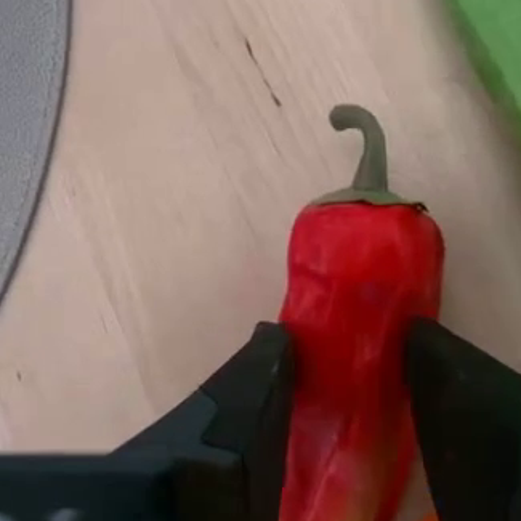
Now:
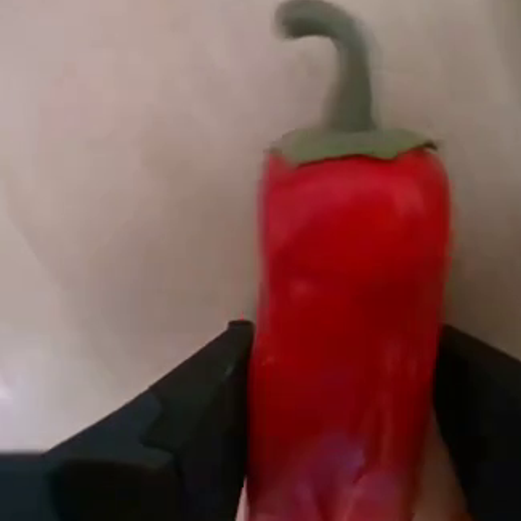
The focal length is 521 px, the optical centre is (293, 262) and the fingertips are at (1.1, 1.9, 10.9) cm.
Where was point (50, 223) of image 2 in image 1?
[126, 283]
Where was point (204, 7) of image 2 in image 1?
[254, 127]
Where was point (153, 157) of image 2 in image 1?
[207, 234]
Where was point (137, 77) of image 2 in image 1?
[202, 176]
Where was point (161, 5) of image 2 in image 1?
[224, 126]
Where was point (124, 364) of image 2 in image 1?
[165, 389]
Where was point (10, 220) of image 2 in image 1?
[96, 280]
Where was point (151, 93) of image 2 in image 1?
[211, 187]
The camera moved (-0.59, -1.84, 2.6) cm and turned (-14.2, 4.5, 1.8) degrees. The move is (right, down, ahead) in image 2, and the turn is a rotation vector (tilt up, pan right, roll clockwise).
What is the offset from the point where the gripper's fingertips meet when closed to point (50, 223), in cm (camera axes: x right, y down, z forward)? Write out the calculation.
Match in image 1: (126, 283)
Lens distortion: small
Without the rotation = (126, 283) rotated by (14.2, -4.5, -1.8) degrees = (74, 157)
Shift in y = 157 - 223 = -66 px
Pixels from centre = 157 - 262 = -105 px
Depth = (focal length · move down - pixels from centre · move ahead) / shift = (521 · (-1.84) - (-105) · 2.6) / (-66) = (-958.64 - (-273)) / (-66) = -685.64 / (-66) = 10.4 cm
Right of the camera = (x - centre x) · depth / focal length = (50 - 293) · 10.4 / 521 = -4.9 cm
Down from the camera = (y - centre y) · depth / focal length = (223 - 262) · 10.4 / 521 = -0.8 cm
From the fingertips = (right, down, depth) - fingertips = (-4.9, -0.8, 10.4) - (1.1, 1.9, 10.9) = (-6.0, -2.7, -0.5) cm
Would the fingertips close on that exact spot? no
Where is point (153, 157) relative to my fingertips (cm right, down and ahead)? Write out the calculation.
Match in image 1: (207, 234)
Lens distortion: small
Without the rotation = (207, 234) rotated by (14.2, -4.5, -1.8) degrees = (156, 102)
Shift in y = 102 - 157 = -55 px
Pixels from centre = 102 - 262 = -160 px
Depth = (focal length · move down - pixels from centre · move ahead) / shift = (521 · (-1.84) - (-160) · 2.6) / (-55) = (-958.64 - (-416)) / (-55) = -542.64 / (-55) = 9.9 cm
Right of the camera = (x - centre x) · depth / focal length = (153 - 293) · 9.9 / 521 = -2.7 cm
Down from the camera = (y - centre y) · depth / focal length = (157 - 262) · 9.9 / 521 = -2.0 cm
From the fingertips = (right, down, depth) - fingertips = (-2.7, -2.0, 9.9) - (1.1, 1.9, 10.9) = (-3.8, -3.9, -1.0) cm
Would the fingertips close on that exact spot? no
